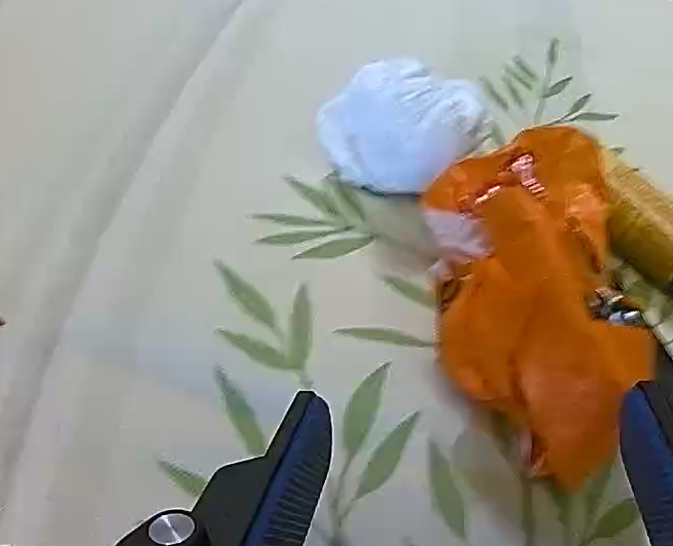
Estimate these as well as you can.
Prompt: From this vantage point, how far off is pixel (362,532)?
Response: ~13.3 centimeters.

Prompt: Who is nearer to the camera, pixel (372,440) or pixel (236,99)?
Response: Pixel (372,440).

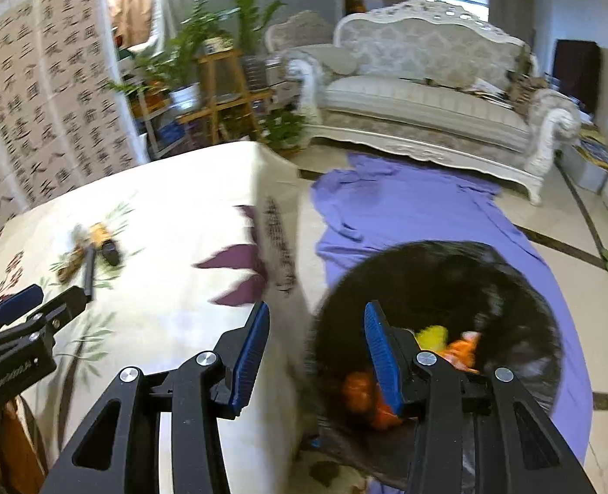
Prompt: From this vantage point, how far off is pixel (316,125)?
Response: ~161.1 centimeters.

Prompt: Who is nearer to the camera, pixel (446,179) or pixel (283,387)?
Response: Pixel (283,387).

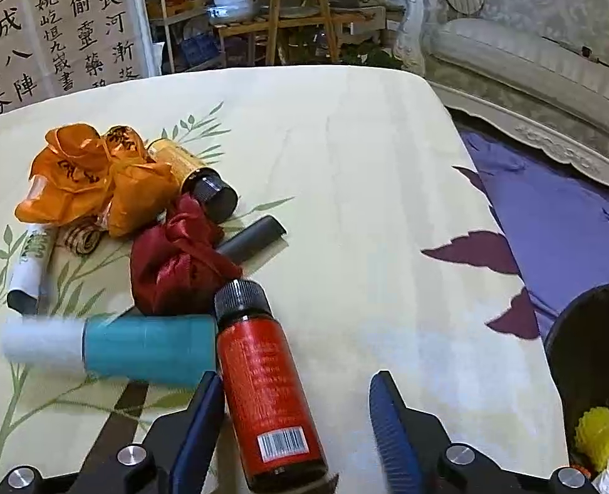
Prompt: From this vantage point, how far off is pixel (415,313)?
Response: ~14.4 centimeters.

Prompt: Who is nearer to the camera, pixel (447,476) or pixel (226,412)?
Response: Pixel (447,476).

